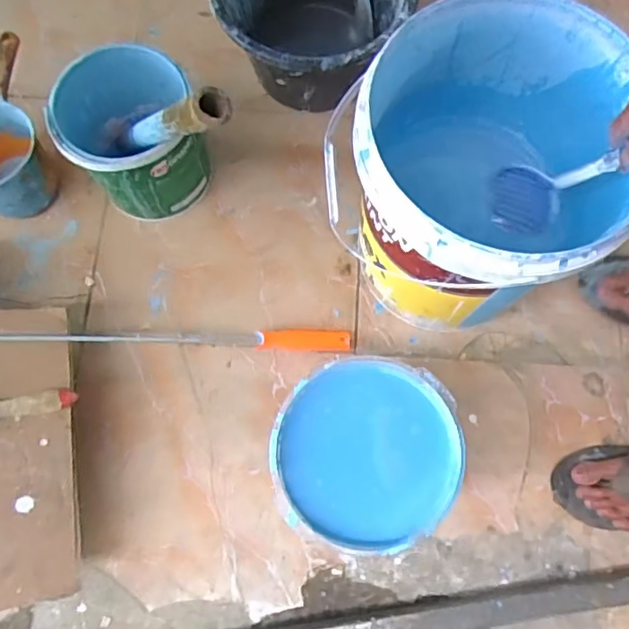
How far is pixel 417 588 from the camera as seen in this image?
2.615ft

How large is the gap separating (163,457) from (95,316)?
0.769ft

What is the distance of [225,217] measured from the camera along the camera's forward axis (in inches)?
37.14

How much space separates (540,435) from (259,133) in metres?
0.65

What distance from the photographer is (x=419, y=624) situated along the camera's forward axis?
74.7cm

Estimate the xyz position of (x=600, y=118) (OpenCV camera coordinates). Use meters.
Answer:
(0.340, -0.232, 0.680)

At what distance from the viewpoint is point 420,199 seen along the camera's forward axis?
900 mm

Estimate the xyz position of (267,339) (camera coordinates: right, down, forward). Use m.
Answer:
(-0.067, 0.035, 0.842)

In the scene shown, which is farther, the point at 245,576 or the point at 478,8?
the point at 245,576

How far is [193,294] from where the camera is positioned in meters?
0.91

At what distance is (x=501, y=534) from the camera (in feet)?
2.65

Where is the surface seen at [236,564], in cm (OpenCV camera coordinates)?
(-10.5, 33.4, 80.1)

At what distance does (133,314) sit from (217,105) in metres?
0.46

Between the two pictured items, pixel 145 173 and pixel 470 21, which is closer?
pixel 470 21

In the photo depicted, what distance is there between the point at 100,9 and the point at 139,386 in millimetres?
708

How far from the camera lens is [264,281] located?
0.91 metres

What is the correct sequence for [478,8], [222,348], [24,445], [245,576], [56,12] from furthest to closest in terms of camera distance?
[56,12] → [222,348] → [245,576] → [24,445] → [478,8]

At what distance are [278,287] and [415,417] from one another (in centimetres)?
33.1

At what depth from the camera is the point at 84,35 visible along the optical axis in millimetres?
1066

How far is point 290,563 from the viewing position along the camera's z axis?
0.80 meters

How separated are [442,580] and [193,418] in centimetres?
41.2

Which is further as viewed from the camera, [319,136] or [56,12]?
[56,12]

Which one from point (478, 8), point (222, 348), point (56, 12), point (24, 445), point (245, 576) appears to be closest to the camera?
point (478, 8)
